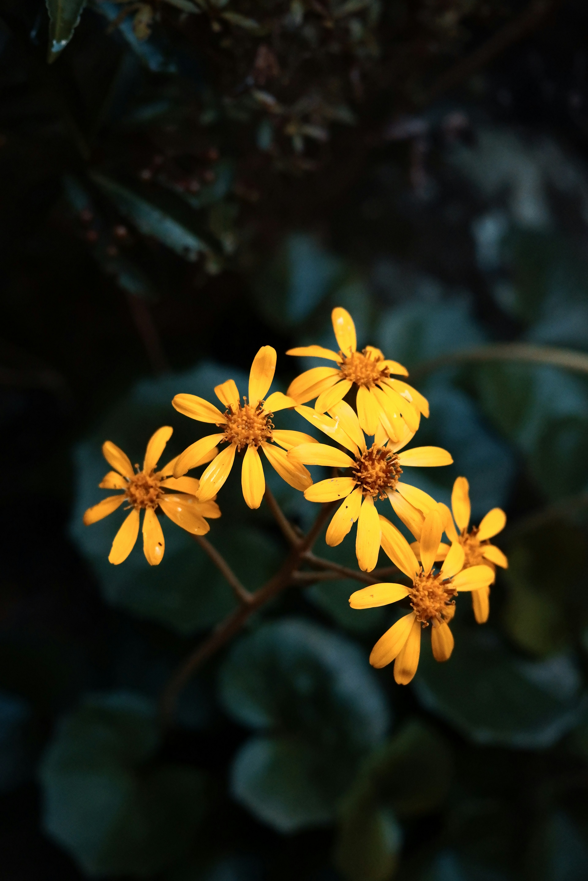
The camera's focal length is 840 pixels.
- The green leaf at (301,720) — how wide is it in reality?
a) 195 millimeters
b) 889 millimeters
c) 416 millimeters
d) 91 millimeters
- d
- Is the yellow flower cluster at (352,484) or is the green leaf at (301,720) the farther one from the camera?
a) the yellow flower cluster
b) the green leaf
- b
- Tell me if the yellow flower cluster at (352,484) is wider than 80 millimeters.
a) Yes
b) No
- a
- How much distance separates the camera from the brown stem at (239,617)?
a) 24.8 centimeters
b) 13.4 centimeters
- a
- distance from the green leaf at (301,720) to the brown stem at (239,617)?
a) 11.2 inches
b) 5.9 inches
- b
